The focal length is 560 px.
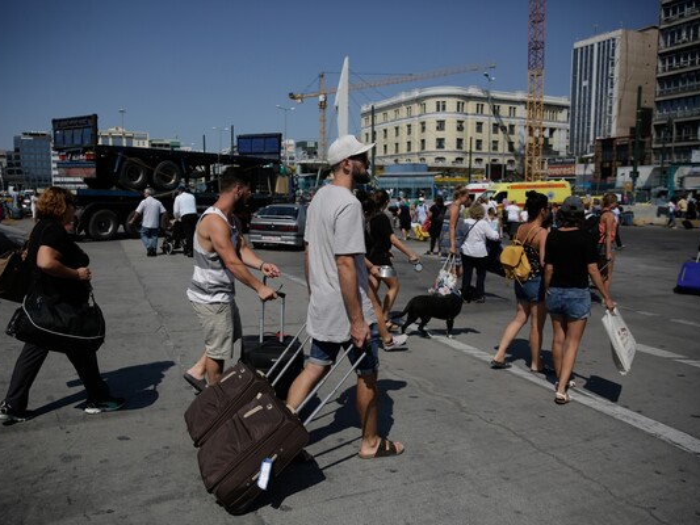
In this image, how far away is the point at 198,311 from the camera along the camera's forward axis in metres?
4.26

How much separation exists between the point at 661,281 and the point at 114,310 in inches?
455

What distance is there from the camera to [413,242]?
22.9 m

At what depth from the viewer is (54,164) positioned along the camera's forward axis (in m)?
21.0

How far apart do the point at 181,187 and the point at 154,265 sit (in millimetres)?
8786

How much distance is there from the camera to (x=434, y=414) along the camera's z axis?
14.9 ft

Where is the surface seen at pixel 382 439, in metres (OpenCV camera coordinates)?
(0.22, 1.19, 3.80)

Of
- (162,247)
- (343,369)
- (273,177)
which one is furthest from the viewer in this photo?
(273,177)

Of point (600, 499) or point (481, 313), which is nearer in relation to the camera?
point (600, 499)

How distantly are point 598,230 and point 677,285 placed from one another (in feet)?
10.4

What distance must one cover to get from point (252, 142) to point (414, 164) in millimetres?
51678

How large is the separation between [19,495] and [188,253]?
12.9m

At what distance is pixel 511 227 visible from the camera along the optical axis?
21423 mm

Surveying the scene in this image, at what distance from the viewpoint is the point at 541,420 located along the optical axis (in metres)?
4.48

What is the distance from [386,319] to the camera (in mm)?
7283

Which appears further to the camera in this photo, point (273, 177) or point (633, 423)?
point (273, 177)

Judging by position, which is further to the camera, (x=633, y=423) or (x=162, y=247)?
(x=162, y=247)

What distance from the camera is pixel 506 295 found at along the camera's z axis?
10.8 m

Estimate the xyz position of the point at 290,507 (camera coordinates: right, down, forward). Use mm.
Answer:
(-327, 1351, 3101)

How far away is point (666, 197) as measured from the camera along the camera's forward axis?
45.5 metres

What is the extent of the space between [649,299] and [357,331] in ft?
30.2

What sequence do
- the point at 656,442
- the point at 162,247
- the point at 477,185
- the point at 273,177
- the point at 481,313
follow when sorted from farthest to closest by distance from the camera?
the point at 477,185
the point at 273,177
the point at 162,247
the point at 481,313
the point at 656,442

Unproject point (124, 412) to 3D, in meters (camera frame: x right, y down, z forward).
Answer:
(-1.78, 1.19, 4.39)
